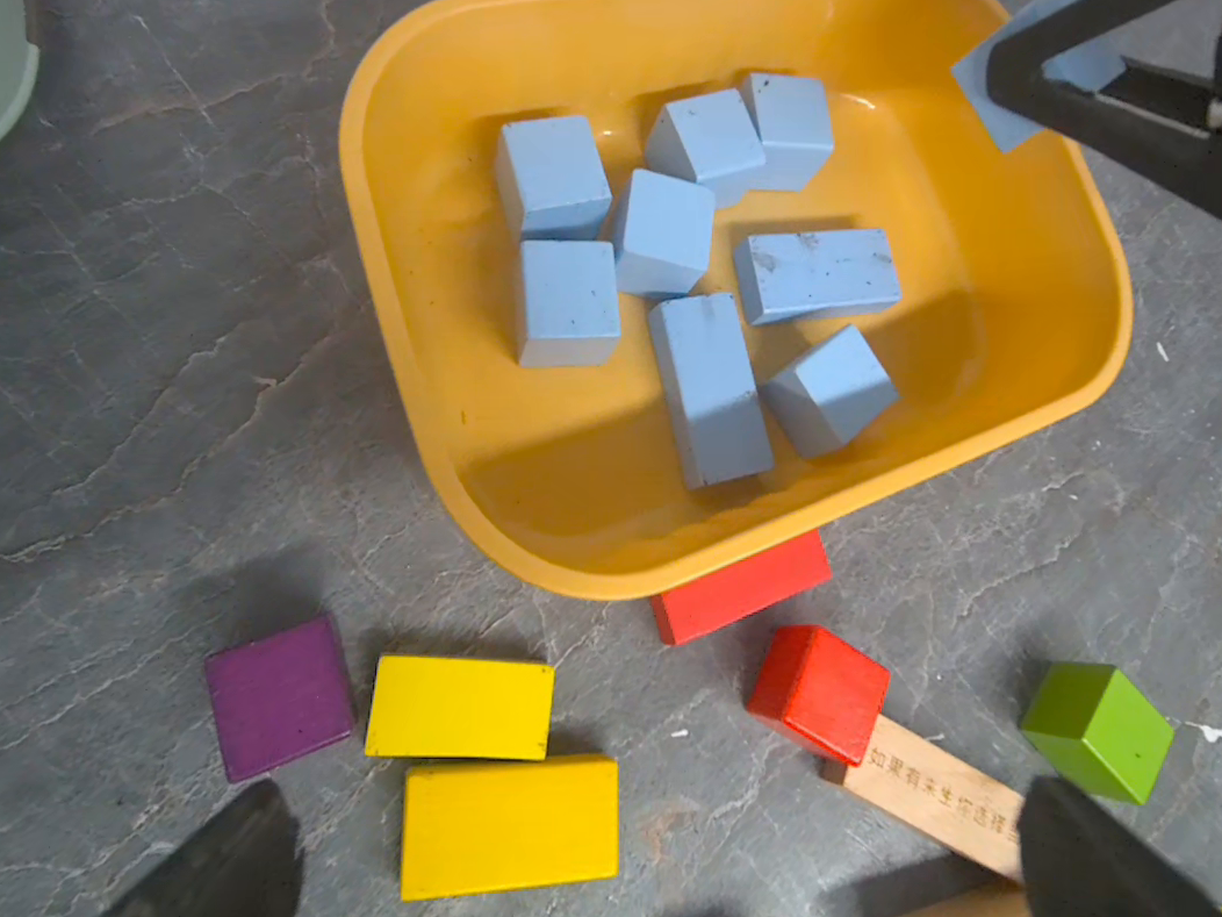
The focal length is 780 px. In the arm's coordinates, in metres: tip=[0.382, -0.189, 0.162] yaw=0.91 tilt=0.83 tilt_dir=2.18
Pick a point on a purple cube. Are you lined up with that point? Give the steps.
Purple cube: at (280, 700)
Spot straight below the gripper: (501, 697)
Gap right in the image ≈ -0.057 m
Gap up in the image ≈ 0.001 m
Image right, in the arm's axes = (cos(yaw), sin(yaw)) = (cos(0.91), sin(0.91)) = (0.614, 0.790)
Image up, in the arm's axes = (-sin(yaw), cos(yaw)) = (-0.790, 0.614)
Move = gap right × image right + gap up × image up = -0.057 × (0.614, 0.790) + 0.001 × (-0.790, 0.614) = (-0.036, -0.044) m
Goal = tip + move = (0.382, -0.189) + (-0.036, -0.044) = (0.346, -0.233) m
Distance to move = √((-0.036)² + (-0.044)²) = 0.057 m
Lined up (within 0.02 m)? 0.057 ≥ 0.02, so no
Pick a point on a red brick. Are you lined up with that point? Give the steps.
Red brick: at (738, 596)
Spot straight below the gripper: (501, 697)
Gap right in the image ≈ 0.073 m
Gap up in the image ≈ 0.026 m
Image right, in the arm's axes = (cos(yaw), sin(yaw)) = (cos(0.91), sin(0.91)) = (0.614, 0.790)
Image up, in the arm's axes = (-sin(yaw), cos(yaw)) = (-0.790, 0.614)
Move = gap right × image right + gap up × image up = 0.073 × (0.614, 0.790) + 0.026 × (-0.790, 0.614) = (0.024, 0.074) m
Goal = tip + move = (0.382, -0.189) + (0.024, 0.074) = (0.406, -0.115) m
Distance to move = √(0.024² + 0.074²) = 0.078 m
Lined up (within 0.02 m)? 0.078 ≥ 0.02, so no
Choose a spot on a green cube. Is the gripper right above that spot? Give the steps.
Green cube: at (1097, 736)
Spot straight below the gripper: (501, 697)
Gap right in the image ≈ 0.195 m
Gap up in the image ≈ -0.014 m
Image right, in the arm's axes = (cos(yaw), sin(yaw)) = (cos(0.91), sin(0.91)) = (0.614, 0.790)
Image up, in the arm's axes = (-sin(yaw), cos(yaw)) = (-0.790, 0.614)
Move = gap right × image right + gap up × image up = 0.195 × (0.614, 0.790) + (-0.014) × (-0.790, 0.614) = (0.131, 0.145) m
Goal = tip + move = (0.382, -0.189) + (0.131, 0.145) = (0.513, -0.044) m
Distance to move = √(0.131² + 0.145²) = 0.195 m
Lined up (within 0.02 m)? 0.195 ≥ 0.02, so no
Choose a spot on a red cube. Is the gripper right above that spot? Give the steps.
Red cube: at (814, 689)
Spot straight below the gripper: (501, 697)
Gap right in the image ≈ 0.091 m
Gap up in the image ≈ 0.001 m
Image right, in the arm's axes = (cos(yaw), sin(yaw)) = (cos(0.91), sin(0.91)) = (0.614, 0.790)
Image up, in the arm's axes = (-sin(yaw), cos(yaw)) = (-0.790, 0.614)
Move = gap right × image right + gap up × image up = 0.091 × (0.614, 0.790) + 0.001 × (-0.790, 0.614) = (0.055, 0.073) m
Goal = tip + move = (0.382, -0.189) + (0.055, 0.073) = (0.437, -0.116) m
Distance to move = √(0.055² + 0.073²) = 0.091 m
Lined up (within 0.02 m)? 0.091 ≥ 0.02, so no
